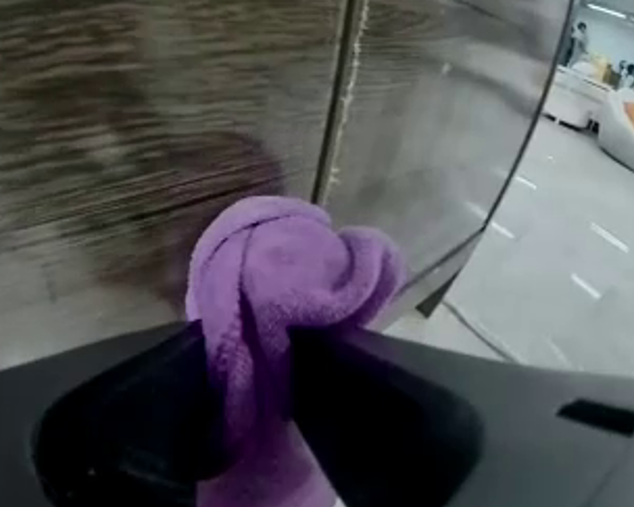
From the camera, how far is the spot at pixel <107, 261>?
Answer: It's 8.4 cm away.
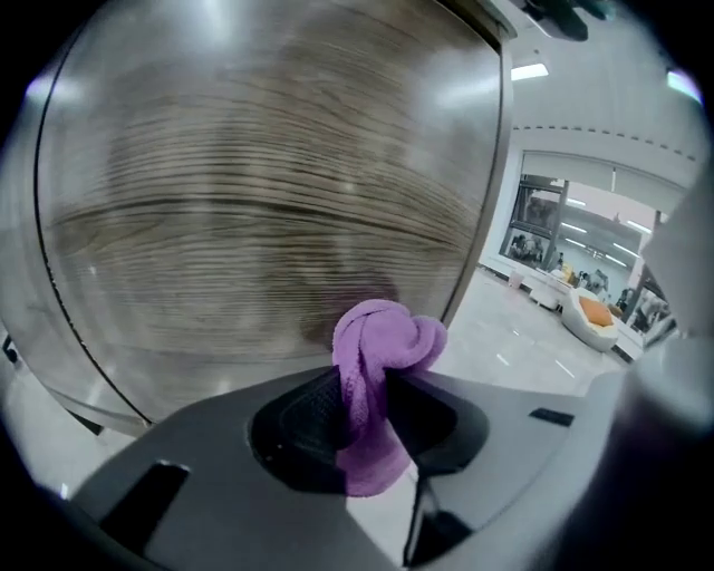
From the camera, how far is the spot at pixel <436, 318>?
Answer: It's 15.8 cm away.
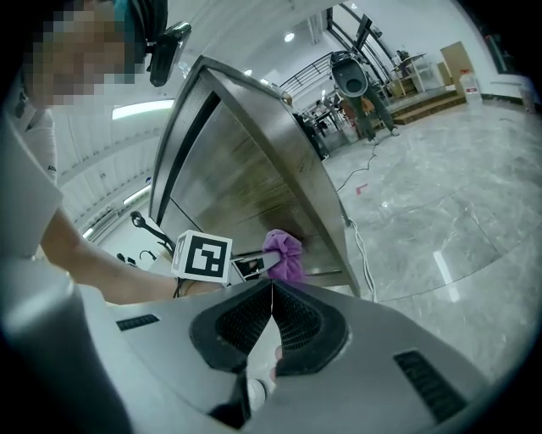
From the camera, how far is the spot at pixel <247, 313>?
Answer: It's 7.4 cm away.
